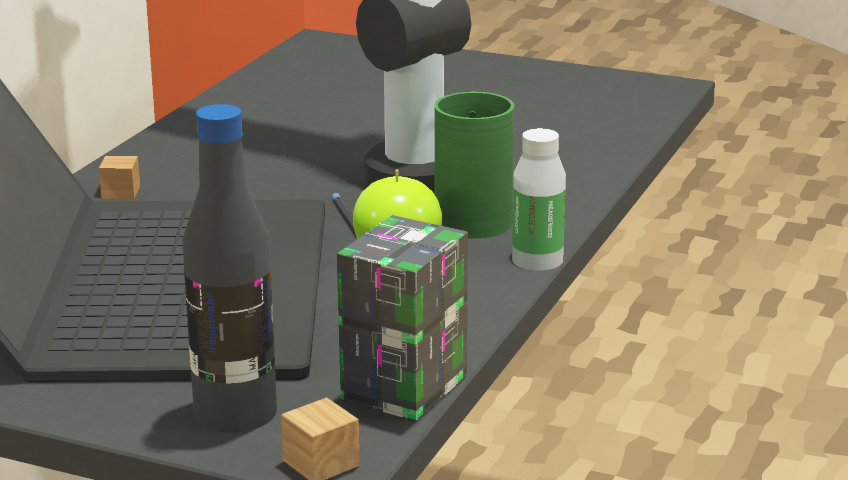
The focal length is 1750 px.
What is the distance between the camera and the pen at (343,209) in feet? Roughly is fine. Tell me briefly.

About 5 feet.

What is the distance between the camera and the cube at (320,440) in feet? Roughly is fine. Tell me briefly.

About 4 feet.

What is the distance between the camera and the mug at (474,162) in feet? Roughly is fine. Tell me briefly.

About 5 feet.

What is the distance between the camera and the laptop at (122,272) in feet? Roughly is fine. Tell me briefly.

About 5 feet.

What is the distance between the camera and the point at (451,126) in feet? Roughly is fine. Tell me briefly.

About 5 feet.

